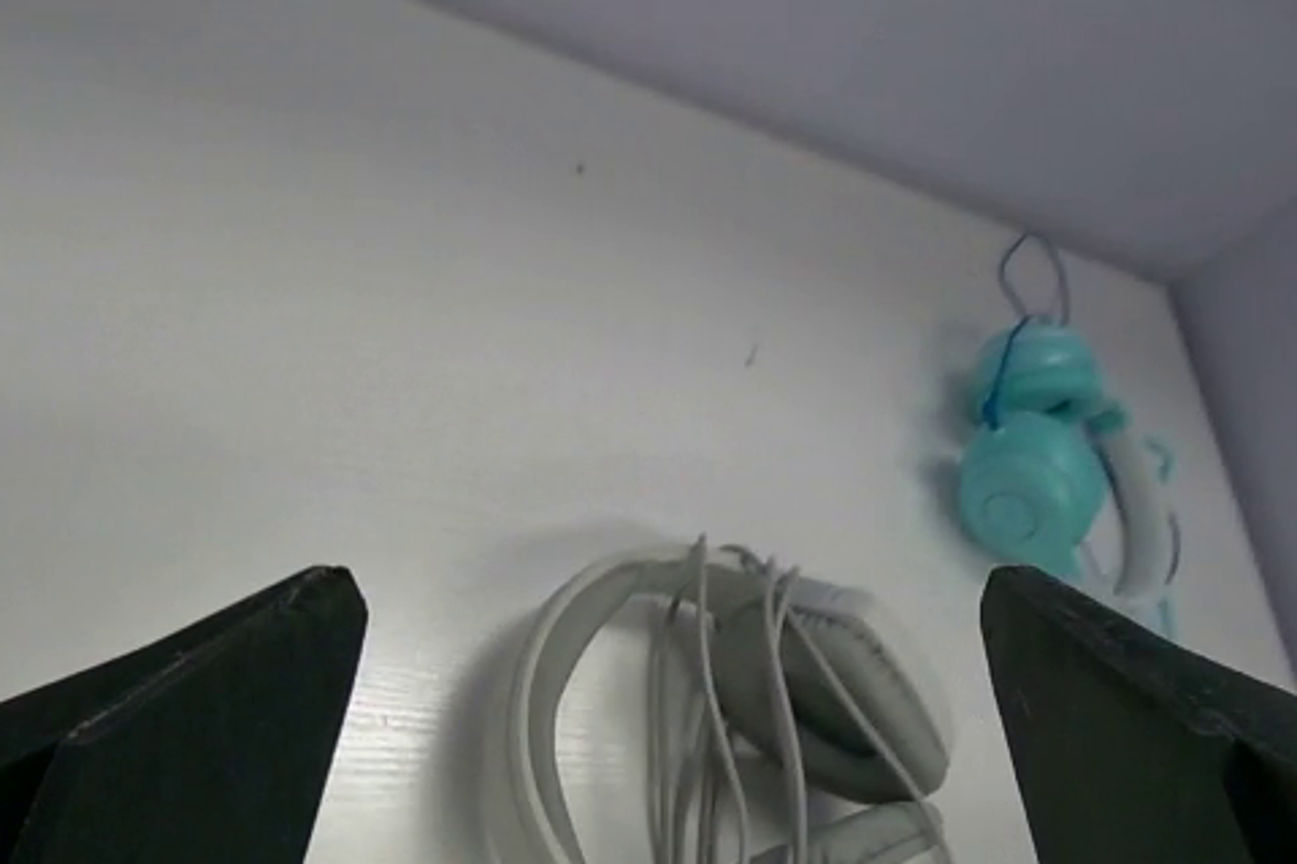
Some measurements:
Input: Quick one: depth of the ear cup at pixel column 1035, row 483? Use a full sentence.
Output: Seen from the camera, the ear cup at pixel column 1035, row 483 lies at a depth of 60 cm.
Input: How wide is the ear cup at pixel column 1035, row 483 where the fingers would close on it? Use a full sentence.
Output: Width-wise, the ear cup at pixel column 1035, row 483 comes in at 8 cm.
